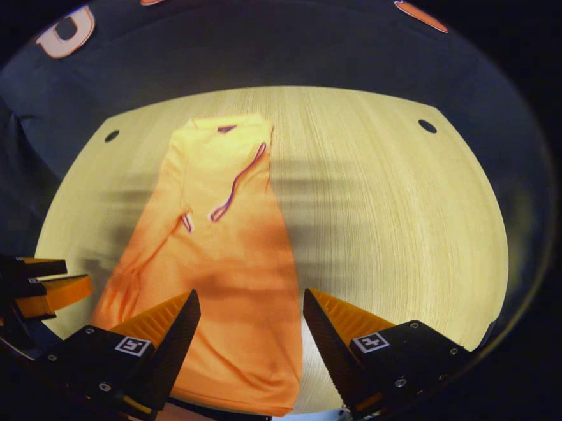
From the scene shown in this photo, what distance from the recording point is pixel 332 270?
0.230 metres

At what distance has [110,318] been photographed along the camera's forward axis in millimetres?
169

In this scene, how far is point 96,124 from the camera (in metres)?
0.399

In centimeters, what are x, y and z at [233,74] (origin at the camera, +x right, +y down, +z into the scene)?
(-9.6, -37.9, 38.3)

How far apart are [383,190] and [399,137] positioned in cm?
17.1

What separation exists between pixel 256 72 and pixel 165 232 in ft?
1.476

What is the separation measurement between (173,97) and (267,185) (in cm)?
44.6

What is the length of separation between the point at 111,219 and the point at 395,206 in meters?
0.467

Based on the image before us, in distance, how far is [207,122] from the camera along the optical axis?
390 mm

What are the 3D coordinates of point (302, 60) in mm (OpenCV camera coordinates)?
(69, -386, 347)

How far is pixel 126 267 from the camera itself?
21.3 centimetres

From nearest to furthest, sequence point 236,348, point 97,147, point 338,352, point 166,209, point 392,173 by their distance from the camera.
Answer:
point 338,352 → point 236,348 → point 166,209 → point 392,173 → point 97,147

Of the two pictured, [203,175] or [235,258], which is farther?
[203,175]

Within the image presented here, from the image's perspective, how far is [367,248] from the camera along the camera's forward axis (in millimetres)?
241

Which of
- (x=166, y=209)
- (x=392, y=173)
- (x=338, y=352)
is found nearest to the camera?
(x=338, y=352)

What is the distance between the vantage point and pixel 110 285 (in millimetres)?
198

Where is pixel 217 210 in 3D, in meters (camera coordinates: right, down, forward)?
(-0.083, 0.000, 0.260)

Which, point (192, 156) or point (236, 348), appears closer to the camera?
point (236, 348)

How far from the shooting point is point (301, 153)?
33.2 centimetres

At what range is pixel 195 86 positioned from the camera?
40.9 cm

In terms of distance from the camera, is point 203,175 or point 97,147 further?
point 97,147

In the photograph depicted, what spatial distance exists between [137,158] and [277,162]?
0.294 m

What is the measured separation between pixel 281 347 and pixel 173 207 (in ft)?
0.826
